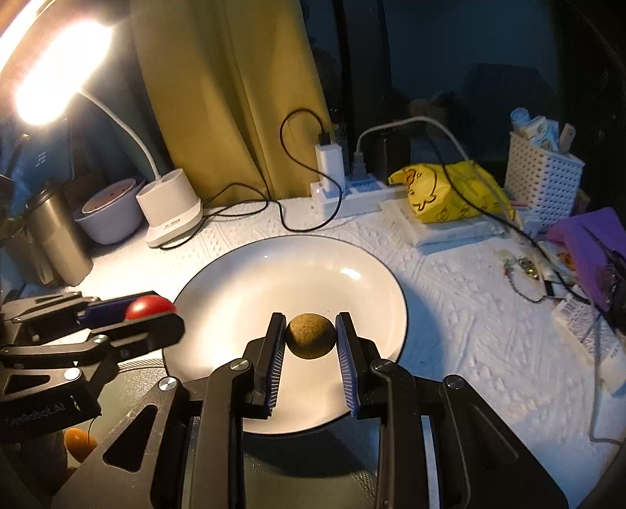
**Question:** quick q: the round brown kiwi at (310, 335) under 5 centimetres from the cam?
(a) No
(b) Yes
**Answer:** a

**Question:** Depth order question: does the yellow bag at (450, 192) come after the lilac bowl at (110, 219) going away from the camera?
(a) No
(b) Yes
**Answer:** a

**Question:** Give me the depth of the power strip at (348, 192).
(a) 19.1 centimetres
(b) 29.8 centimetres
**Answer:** b

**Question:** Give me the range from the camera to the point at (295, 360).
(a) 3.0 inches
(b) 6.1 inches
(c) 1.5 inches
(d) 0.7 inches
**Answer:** b

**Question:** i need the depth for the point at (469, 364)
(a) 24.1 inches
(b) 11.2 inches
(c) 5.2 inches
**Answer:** c

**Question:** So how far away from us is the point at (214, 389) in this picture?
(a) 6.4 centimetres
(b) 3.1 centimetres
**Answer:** a

